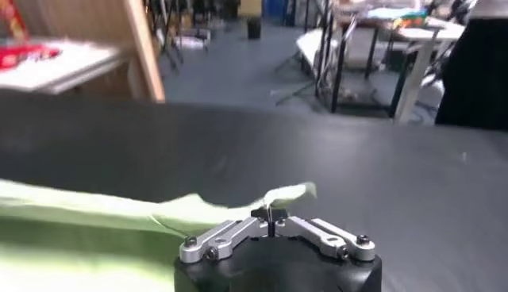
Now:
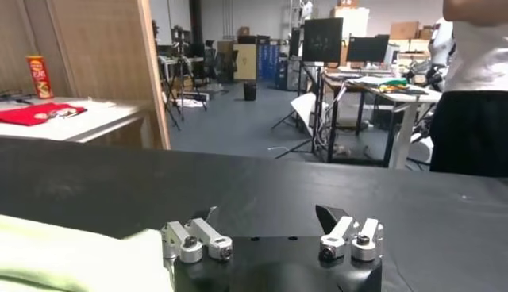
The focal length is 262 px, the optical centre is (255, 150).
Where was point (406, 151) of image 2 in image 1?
[415, 96]
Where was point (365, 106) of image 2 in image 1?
[378, 44]
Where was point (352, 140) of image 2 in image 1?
[360, 83]
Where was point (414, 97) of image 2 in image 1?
[432, 33]
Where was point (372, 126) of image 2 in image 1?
[384, 67]
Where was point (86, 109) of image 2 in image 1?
[61, 52]
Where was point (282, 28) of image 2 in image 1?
out of view
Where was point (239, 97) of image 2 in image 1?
[242, 34]
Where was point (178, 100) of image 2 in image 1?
[176, 39]
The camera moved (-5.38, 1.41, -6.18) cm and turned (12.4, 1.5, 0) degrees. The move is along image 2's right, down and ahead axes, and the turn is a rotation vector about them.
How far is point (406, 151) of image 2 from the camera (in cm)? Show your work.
Match in image 1: (415, 96)
Lens distortion: small
With the camera's turn undone = (415, 96) rotated by (-12.4, -1.5, 0) degrees = (403, 154)
Parallax in x = 403 − 406 = -3 px, too small to triangulate
Estimated depth ≈ 153.3 cm
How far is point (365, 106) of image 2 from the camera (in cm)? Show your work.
Match in image 1: (378, 44)
Lens distortion: small
With the camera's turn undone = (378, 44) rotated by (-12.4, -1.5, 0) degrees = (363, 106)
Parallax in x = 363 − 365 = -2 px, too small to triangulate
Estimated depth ≈ 384.6 cm
